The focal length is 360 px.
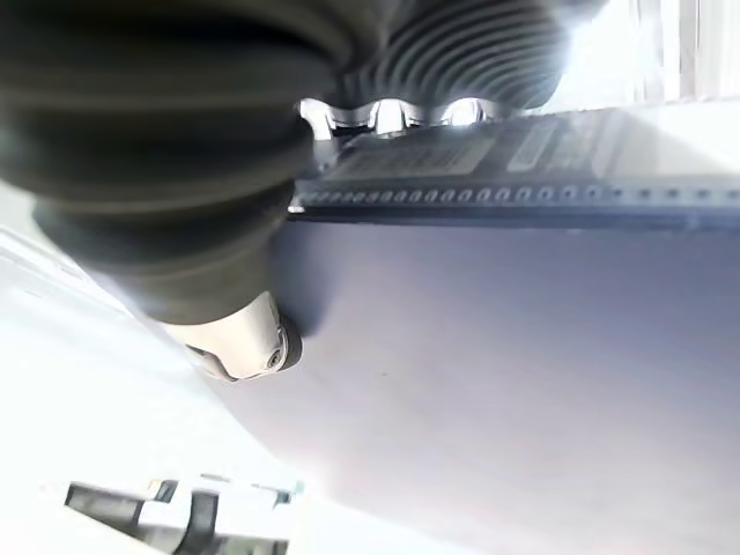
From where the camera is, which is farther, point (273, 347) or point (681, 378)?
point (273, 347)

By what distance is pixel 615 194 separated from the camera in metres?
0.066

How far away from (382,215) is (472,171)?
0.072 ft

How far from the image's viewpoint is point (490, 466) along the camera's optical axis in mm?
135

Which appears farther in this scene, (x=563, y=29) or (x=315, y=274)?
(x=315, y=274)

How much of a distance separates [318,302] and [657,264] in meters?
0.080

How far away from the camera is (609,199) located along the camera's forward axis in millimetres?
66

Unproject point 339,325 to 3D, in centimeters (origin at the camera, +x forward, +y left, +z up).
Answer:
(11.4, 0.4, -0.9)

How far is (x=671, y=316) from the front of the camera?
0.233ft

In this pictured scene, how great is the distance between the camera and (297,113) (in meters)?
0.064

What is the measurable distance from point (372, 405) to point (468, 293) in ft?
0.229

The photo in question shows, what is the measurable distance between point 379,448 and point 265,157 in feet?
0.470

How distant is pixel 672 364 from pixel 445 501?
0.437ft

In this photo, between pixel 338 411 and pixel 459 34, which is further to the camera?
pixel 338 411

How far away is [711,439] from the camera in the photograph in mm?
95

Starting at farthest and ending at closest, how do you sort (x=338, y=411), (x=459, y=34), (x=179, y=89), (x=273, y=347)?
1. (x=338, y=411)
2. (x=273, y=347)
3. (x=459, y=34)
4. (x=179, y=89)

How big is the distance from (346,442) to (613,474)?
0.349ft

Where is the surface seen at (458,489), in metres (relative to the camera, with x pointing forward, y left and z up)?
(0.163, -0.047, -0.086)

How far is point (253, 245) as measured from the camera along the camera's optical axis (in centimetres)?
7.3

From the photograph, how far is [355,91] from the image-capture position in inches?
3.63

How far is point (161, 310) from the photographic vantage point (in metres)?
0.082

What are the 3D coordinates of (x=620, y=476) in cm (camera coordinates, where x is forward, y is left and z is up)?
(11.7, -8.6, -5.8)

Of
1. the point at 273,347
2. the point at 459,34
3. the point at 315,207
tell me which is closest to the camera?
the point at 459,34
